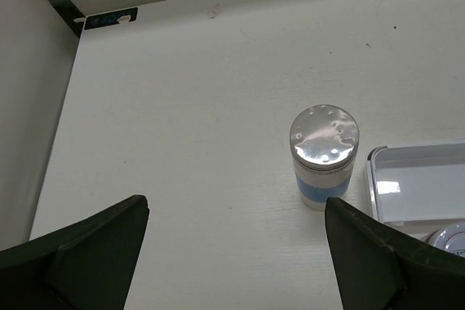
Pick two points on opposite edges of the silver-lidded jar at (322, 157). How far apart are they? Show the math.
Actual size ≈ 5.0 cm
Opposite edges: (293, 157), (355, 157)
Size in pixels = 355 - 293 = 62 px
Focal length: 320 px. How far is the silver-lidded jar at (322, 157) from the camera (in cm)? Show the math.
Depth = focal length * actual size / size in pixels = 320 * 5.0 / 62 = 25.8 cm
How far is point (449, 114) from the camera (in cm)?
40.1
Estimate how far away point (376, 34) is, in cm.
46.8
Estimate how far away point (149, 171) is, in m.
0.464
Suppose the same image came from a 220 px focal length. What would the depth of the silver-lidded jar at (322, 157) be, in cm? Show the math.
Depth = focal length * actual size / size in pixels = 220 * 5.0 / 62 = 17.7 cm
